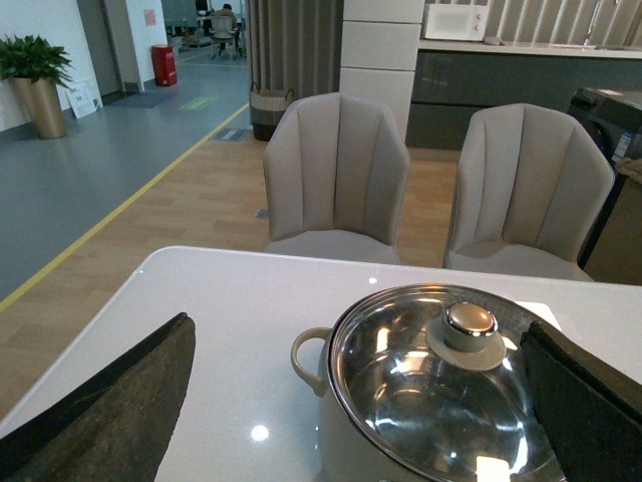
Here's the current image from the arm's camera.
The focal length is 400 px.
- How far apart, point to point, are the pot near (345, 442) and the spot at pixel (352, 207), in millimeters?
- Roughly 1168 millimeters in a straight line.
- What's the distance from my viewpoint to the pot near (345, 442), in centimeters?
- Roughly 34.1 centimeters from the viewpoint.
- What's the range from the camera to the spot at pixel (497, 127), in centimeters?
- Somewhere near 129.2 centimeters.
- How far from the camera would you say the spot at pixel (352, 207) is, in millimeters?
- Looks like 1462 millimeters.
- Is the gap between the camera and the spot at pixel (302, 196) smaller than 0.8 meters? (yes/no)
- no
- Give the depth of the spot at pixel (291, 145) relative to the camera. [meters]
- Maybe 1.339 meters.
